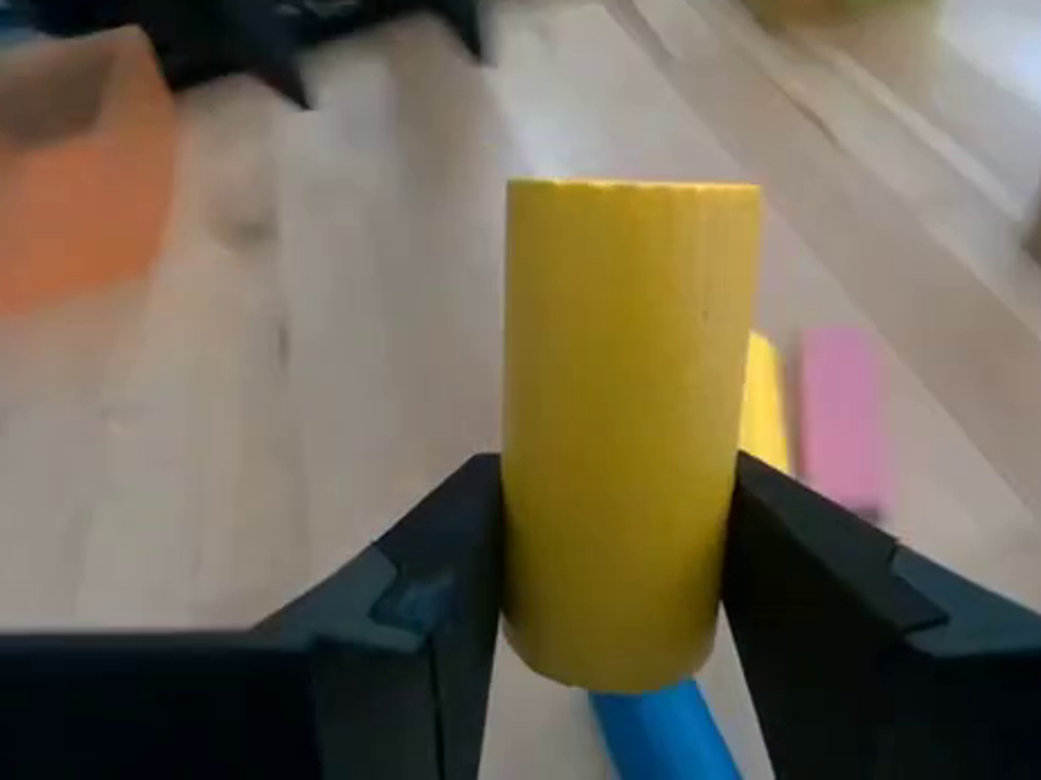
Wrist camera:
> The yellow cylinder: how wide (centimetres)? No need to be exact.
3 cm
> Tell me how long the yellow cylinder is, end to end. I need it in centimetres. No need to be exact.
6 cm
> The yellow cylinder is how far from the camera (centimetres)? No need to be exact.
8 cm
